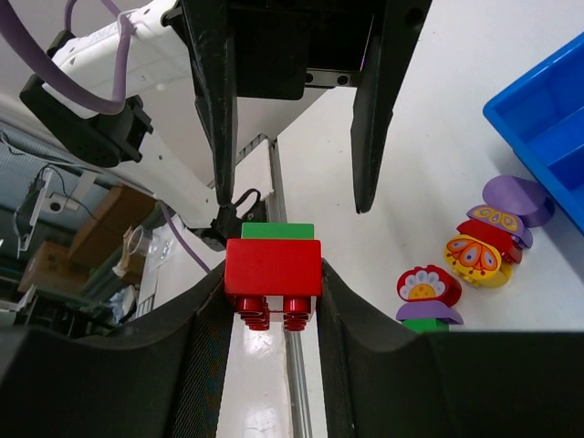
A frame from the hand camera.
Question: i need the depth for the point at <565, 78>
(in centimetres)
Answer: 34.9

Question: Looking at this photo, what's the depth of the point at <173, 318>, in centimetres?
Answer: 8.3

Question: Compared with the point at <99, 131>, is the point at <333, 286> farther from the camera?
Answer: no

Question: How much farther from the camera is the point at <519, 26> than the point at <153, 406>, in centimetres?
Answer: 42.6

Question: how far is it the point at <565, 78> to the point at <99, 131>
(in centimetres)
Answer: 48.6

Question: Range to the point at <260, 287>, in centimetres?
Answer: 11.4

